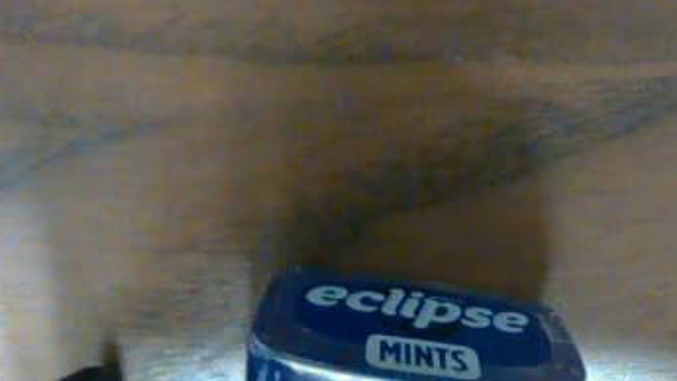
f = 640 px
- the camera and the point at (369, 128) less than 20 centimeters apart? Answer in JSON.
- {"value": true}
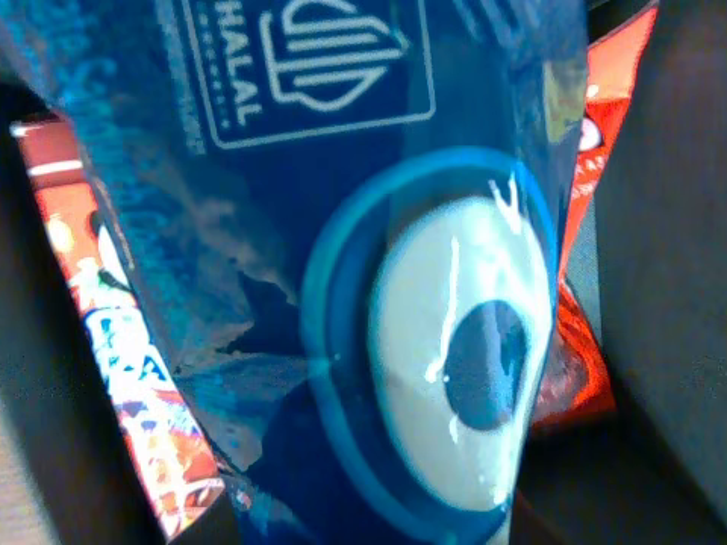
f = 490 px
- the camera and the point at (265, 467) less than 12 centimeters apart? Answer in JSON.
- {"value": true}
